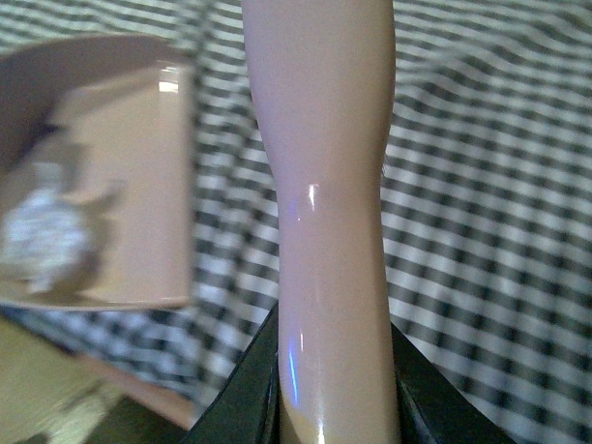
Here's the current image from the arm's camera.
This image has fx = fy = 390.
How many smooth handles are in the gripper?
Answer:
One
How far is the brush handle seen at (325, 207) to the dustpan seen at (128, 167)?
Answer:
Approx. 25.2 cm.
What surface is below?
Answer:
A dark and white checkered cloth
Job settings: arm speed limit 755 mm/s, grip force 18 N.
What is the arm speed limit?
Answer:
755 mm/s
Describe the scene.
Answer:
A smooth pinkish-beige handle is held upright between black gripper fingers in the foreground. Behind it is a dark and white checkered cloth. At the left, a blurry beige dustpan-like object holds a crumpled pale bluish item.
